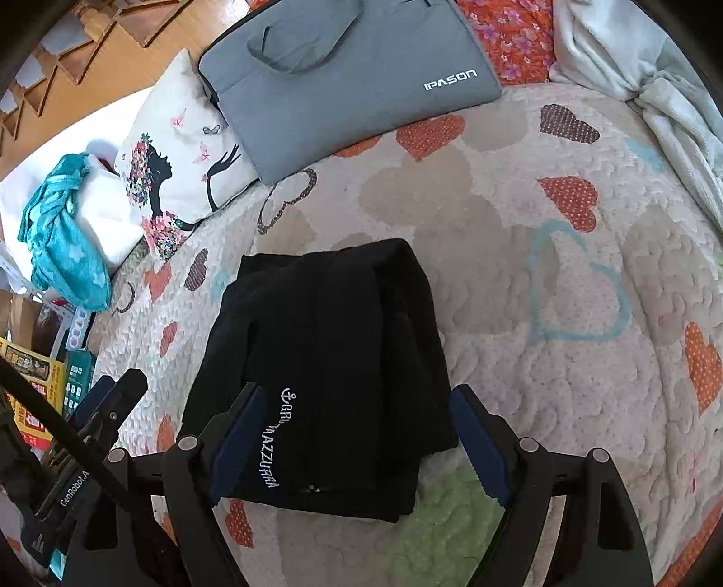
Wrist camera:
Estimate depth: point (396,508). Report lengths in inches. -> Approx. 4.9 in.
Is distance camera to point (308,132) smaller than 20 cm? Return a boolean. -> False
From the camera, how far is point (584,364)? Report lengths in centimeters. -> Approx. 11.9 cm.
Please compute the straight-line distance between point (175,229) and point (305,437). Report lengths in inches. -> Approx. 19.6 in.
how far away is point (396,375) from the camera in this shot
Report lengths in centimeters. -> Approx. 14.0 cm.
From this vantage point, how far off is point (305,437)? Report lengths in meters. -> Approx. 0.142 m.
